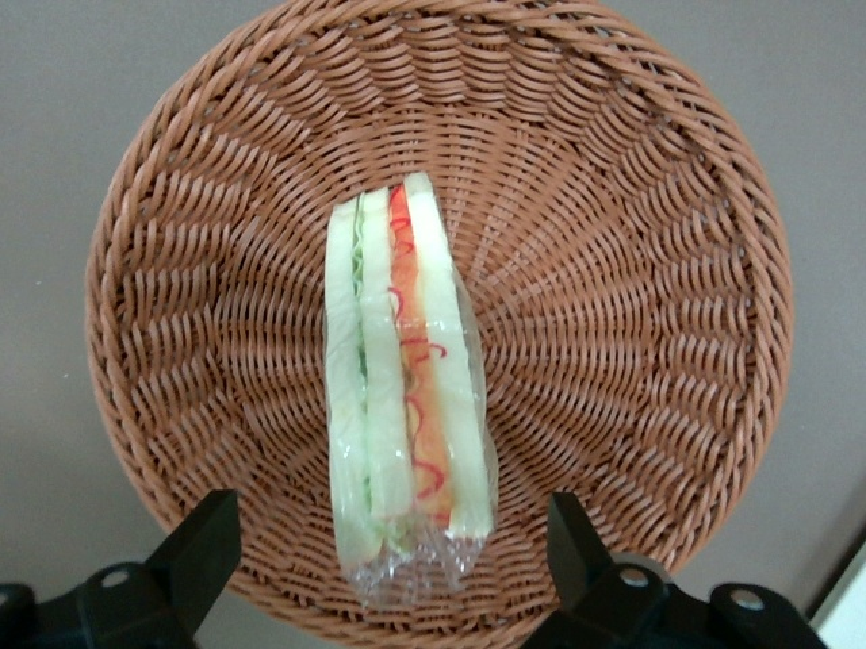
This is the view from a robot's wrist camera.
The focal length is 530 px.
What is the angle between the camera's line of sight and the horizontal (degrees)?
79
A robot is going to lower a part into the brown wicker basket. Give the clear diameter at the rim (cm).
27.2
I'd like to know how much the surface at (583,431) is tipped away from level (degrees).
6
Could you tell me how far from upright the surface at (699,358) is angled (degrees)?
27
